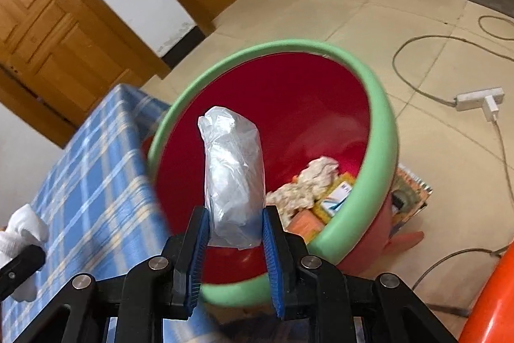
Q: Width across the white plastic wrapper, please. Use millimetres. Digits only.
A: 29
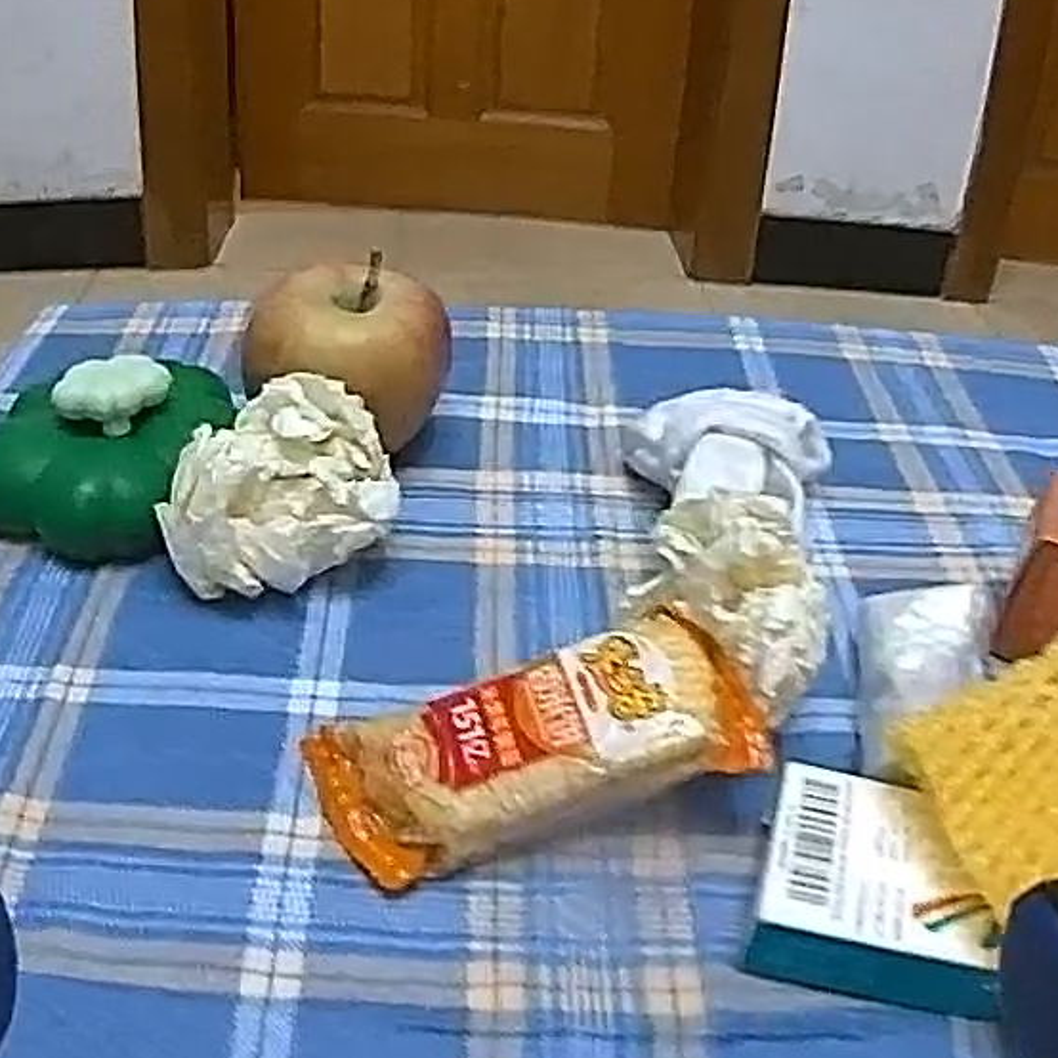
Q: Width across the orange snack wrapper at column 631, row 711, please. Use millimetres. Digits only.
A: 37
